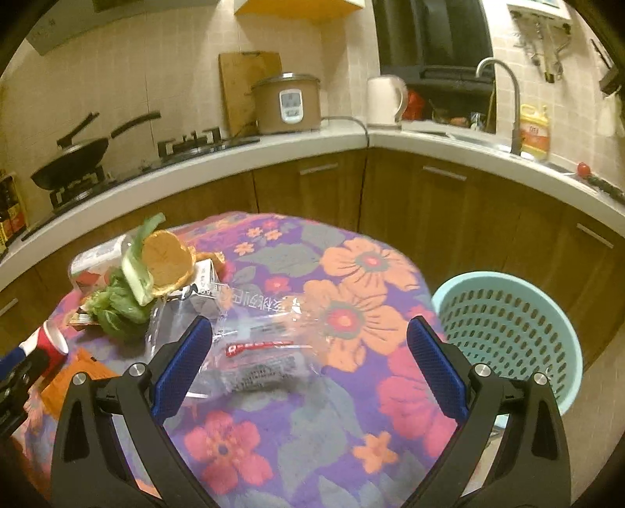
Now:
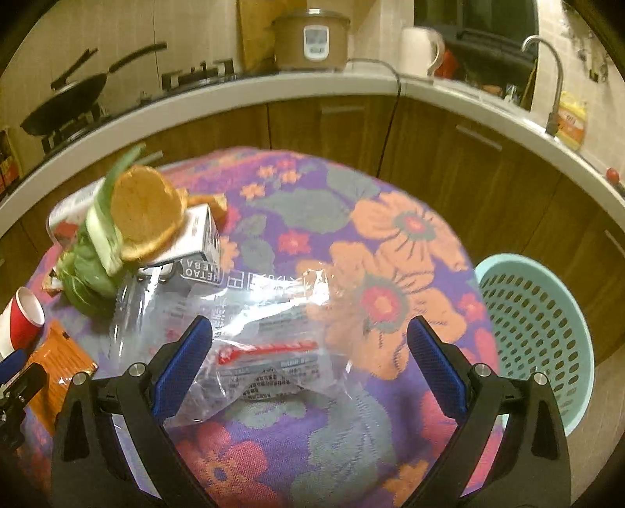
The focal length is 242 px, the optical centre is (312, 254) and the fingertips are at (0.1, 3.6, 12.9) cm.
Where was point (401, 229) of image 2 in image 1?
[361, 266]
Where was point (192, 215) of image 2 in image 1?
[200, 267]
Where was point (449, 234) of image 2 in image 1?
[404, 264]
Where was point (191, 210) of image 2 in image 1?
[198, 263]
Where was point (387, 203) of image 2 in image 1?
[350, 247]
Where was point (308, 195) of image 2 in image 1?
[287, 249]
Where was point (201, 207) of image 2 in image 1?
[206, 261]
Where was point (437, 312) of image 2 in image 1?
[389, 321]
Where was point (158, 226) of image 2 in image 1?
[176, 274]
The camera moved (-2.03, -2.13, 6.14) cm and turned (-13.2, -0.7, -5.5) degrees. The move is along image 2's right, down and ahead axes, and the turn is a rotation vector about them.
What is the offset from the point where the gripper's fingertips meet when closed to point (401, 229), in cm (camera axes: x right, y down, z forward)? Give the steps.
Same point in image 1: (361, 266)
Lens distortion: too large to triangulate
Estimated depth ≈ 20.7 cm
Right of the camera ≈ 8.1 cm
Down from the camera ≈ -2.2 cm
From the fingertips = (right, down, depth) - fingertips = (8.1, -2.2, 20.7) - (0.1, 3.6, 12.9) = (8.0, -5.8, 7.8) cm
If I closed now, would that point be between the fingertips? no
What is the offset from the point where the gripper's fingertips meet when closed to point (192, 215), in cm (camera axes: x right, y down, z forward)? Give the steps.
Same point in image 1: (200, 267)
Lens distortion: too large to triangulate
Estimated depth ≈ 16.6 cm
Right of the camera ≈ -9.1 cm
Down from the camera ≈ -3.0 cm
From the fingertips = (right, down, depth) - fingertips = (-9.1, -3.0, 16.6) - (0.1, 3.6, 12.9) = (-9.2, -6.6, 3.7) cm
If I closed now, would that point be between the fingertips? no
